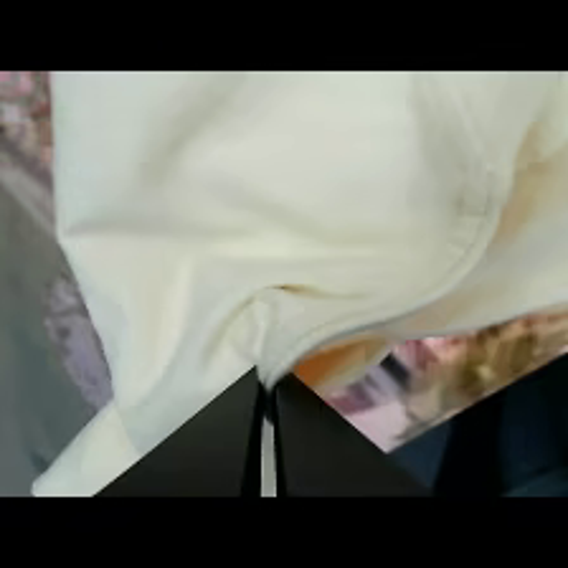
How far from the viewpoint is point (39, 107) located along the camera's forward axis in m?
0.225

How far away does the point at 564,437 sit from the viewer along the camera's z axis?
0.239m
